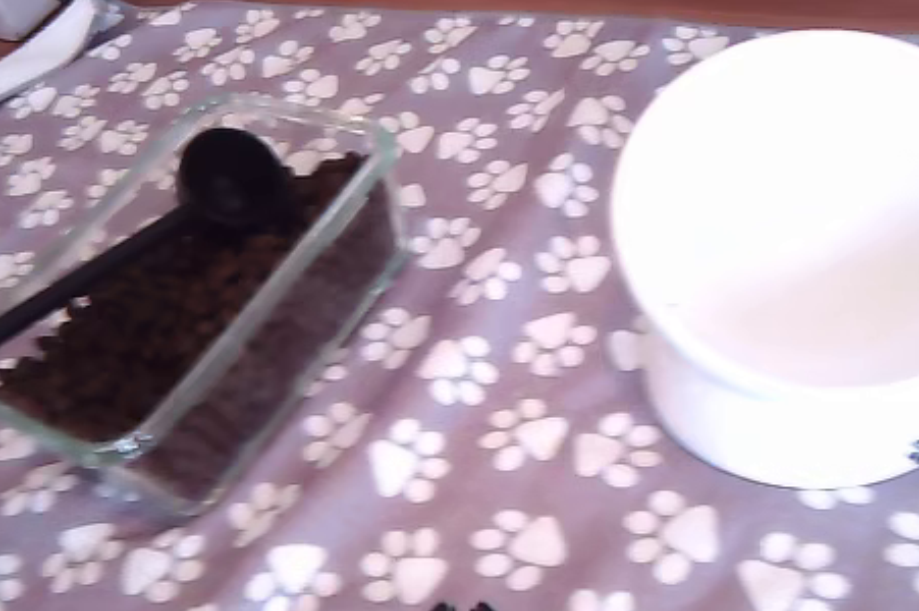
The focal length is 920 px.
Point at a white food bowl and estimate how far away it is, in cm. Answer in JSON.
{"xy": [834, 231], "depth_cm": 31.4}
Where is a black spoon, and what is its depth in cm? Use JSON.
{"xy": [233, 184], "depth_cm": 40.9}
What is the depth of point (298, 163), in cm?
46.1
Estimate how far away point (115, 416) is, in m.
0.352
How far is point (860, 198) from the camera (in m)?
0.310
